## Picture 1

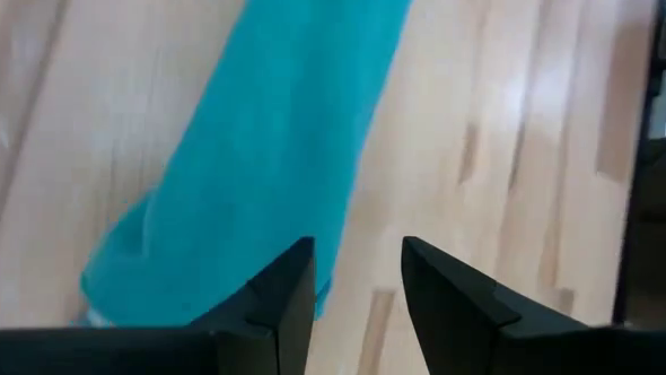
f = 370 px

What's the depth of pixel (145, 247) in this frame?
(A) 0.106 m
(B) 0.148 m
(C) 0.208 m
B

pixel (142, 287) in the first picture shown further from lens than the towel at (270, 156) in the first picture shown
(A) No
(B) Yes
A

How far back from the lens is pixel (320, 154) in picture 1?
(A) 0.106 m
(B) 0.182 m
B

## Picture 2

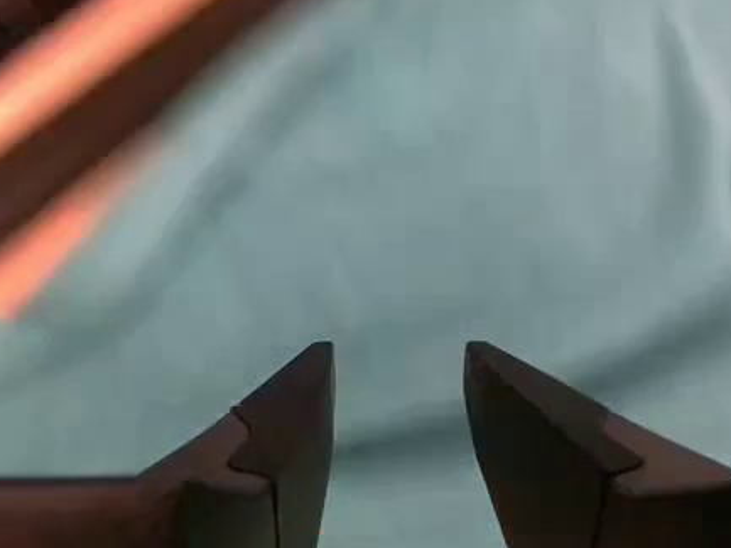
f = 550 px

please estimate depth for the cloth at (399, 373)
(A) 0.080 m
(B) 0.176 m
B

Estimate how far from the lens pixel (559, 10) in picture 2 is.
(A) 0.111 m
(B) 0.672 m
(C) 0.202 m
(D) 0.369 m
C

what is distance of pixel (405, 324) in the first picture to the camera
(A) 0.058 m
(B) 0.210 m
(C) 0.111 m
B

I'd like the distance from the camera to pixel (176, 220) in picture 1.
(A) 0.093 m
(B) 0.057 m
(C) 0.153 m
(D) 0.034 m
C

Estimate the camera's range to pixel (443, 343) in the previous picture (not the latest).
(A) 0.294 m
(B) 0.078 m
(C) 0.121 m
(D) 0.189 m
B

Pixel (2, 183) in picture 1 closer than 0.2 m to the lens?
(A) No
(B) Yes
B

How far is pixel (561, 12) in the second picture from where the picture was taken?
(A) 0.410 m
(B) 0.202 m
B

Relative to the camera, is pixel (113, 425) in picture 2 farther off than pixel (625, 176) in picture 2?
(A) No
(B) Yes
A

